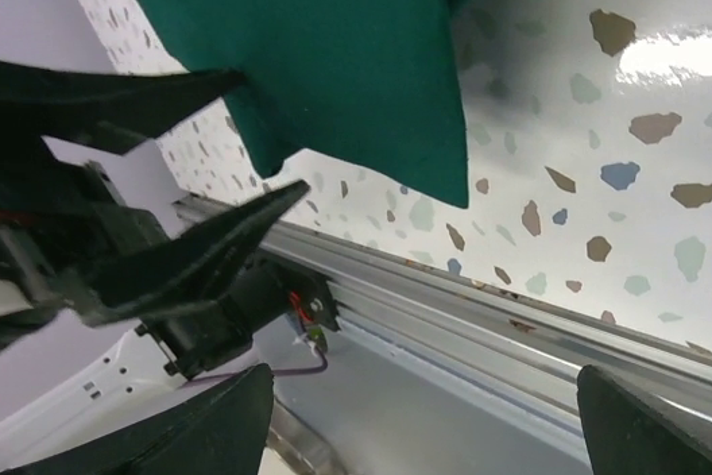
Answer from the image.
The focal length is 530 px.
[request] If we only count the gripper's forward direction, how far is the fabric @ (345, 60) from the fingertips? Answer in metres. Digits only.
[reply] 0.12
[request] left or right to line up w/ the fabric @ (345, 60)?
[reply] left
